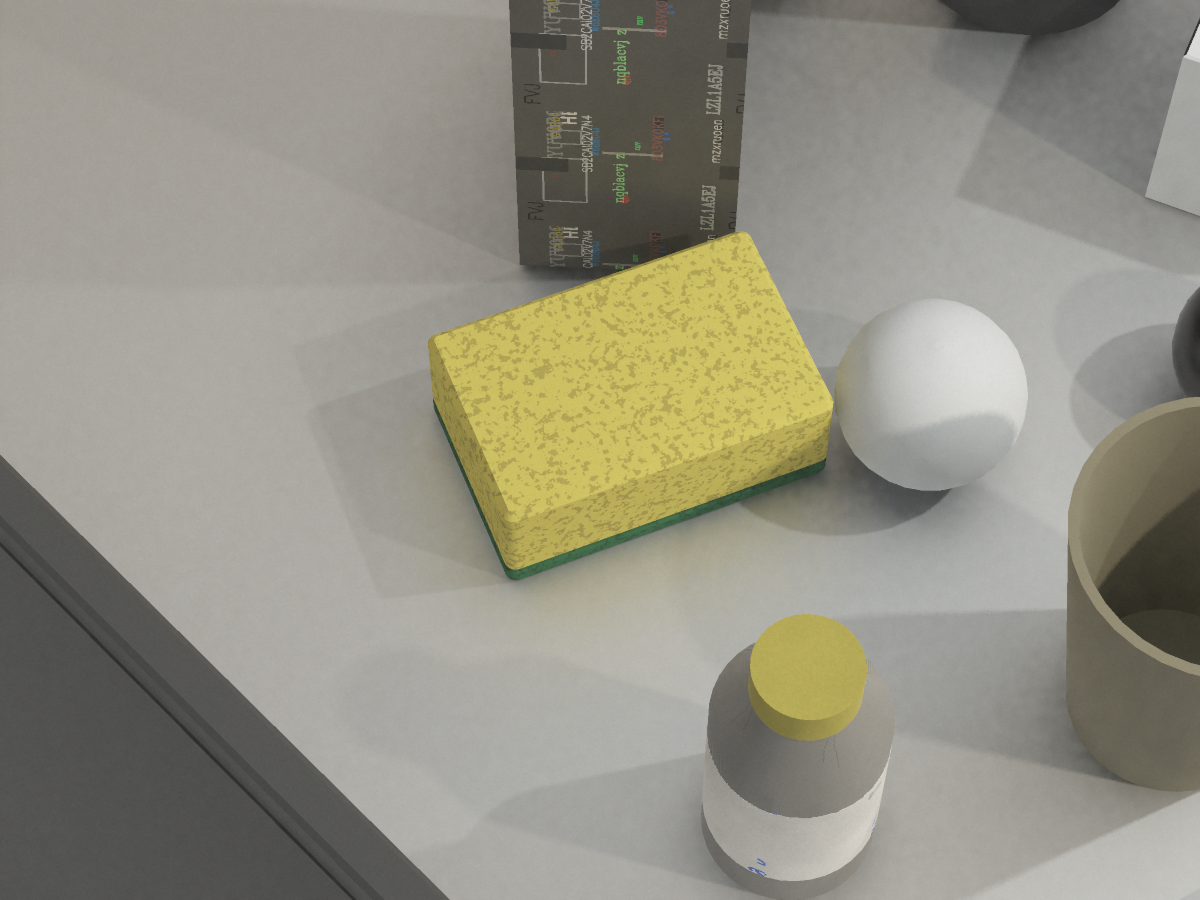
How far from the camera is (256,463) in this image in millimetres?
956

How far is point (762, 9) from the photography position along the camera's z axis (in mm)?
1038

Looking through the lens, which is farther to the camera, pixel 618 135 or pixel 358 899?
pixel 618 135

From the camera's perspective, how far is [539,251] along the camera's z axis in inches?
38.66

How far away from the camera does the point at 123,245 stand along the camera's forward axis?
994mm

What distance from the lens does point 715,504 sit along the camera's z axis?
0.944m

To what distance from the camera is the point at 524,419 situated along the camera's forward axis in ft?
3.010

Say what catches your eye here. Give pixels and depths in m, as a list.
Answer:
- bottle (796, 759): 0.820 m
- sponge (629, 404): 0.920 m

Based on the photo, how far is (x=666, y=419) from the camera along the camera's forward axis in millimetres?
918

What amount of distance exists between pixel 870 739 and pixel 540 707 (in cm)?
12.6

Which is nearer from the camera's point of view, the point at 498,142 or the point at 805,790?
the point at 805,790

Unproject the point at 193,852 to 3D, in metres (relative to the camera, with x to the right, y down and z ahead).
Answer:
(-0.069, 0.069, 0.540)

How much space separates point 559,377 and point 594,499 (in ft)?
0.129

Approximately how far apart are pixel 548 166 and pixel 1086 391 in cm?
17.9

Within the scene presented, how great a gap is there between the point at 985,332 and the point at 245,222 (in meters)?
0.240

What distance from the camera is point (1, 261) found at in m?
0.991

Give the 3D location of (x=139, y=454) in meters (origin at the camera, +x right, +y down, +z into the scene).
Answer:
(-0.139, 0.001, 0.958)

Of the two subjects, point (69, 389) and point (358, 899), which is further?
point (69, 389)
